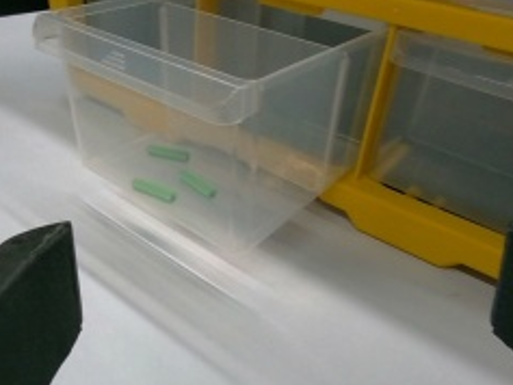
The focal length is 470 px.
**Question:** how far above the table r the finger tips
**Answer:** 8.6 cm

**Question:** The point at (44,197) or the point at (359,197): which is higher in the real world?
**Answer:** The point at (359,197)

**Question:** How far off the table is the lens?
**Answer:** 15.5 cm

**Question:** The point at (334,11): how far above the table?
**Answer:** 10.7 cm

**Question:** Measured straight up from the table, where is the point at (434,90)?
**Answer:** 8.2 cm

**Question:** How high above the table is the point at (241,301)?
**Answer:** 0.0 cm

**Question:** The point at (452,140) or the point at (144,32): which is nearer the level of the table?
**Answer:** The point at (452,140)

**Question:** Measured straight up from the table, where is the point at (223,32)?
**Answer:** 9.0 cm

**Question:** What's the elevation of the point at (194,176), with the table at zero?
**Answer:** 5.4 cm

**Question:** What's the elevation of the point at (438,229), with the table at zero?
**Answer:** 2.2 cm

